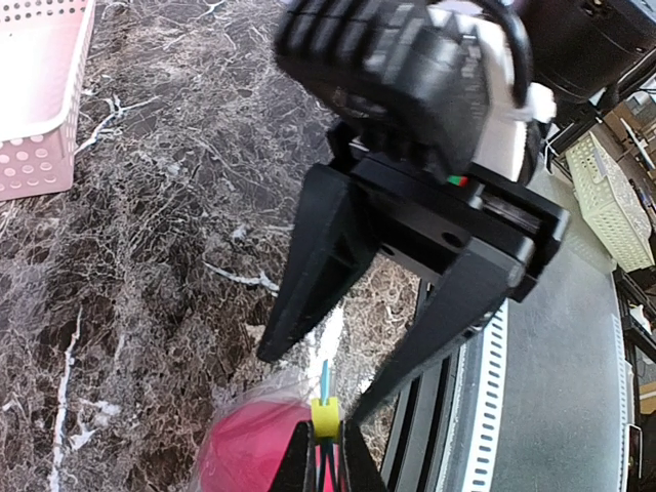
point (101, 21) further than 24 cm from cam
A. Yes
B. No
A
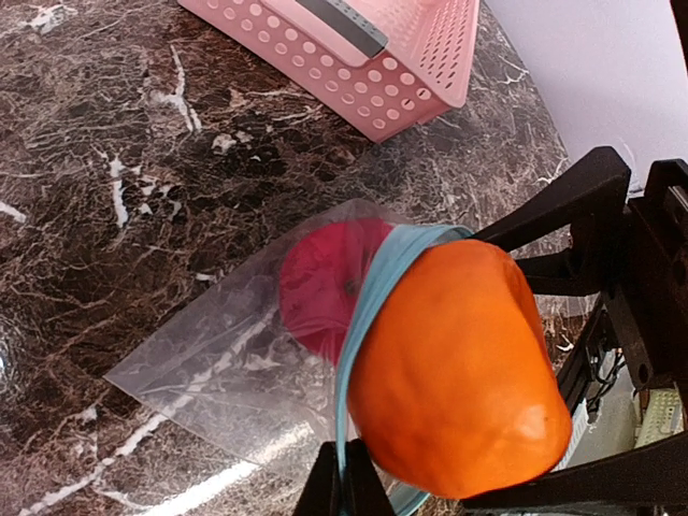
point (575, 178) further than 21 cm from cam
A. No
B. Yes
A
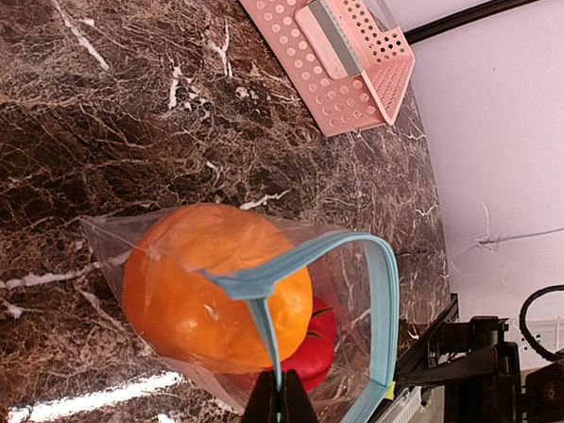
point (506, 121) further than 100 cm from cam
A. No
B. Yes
A
